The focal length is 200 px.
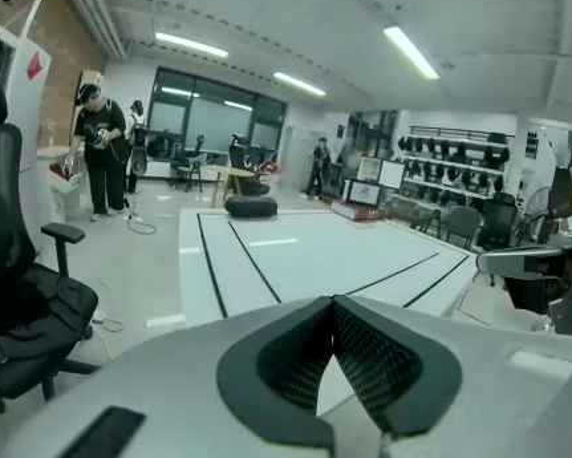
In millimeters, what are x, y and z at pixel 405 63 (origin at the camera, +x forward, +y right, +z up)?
(2097, 1766, 2594)

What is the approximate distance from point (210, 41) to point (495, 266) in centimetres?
470.2

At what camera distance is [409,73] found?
2.344 meters

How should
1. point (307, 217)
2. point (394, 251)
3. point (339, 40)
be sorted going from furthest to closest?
point (339, 40), point (307, 217), point (394, 251)

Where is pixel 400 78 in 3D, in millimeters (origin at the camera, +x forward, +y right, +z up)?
(2636, 2001, 2756)

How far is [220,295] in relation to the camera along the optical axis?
0.294m

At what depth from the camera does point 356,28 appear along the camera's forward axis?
1.735 meters

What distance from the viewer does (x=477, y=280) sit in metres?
1.726

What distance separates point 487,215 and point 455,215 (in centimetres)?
47.4

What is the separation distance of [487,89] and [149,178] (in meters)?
6.729

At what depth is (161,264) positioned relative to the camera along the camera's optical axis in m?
1.651

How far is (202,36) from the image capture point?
262.0 cm

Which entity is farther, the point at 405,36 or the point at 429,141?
the point at 429,141

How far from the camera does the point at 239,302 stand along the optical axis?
0.942 feet

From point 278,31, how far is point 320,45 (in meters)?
0.727

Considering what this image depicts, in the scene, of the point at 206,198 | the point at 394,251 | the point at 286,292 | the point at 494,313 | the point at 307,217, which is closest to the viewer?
the point at 286,292

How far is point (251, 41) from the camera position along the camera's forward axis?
248.9cm

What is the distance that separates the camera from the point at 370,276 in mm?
382

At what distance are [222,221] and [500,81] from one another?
3.992 metres

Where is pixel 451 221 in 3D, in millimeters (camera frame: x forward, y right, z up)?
(2166, 2246, 33)

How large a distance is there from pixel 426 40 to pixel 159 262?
3.816m

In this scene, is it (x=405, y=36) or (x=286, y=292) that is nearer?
(x=286, y=292)
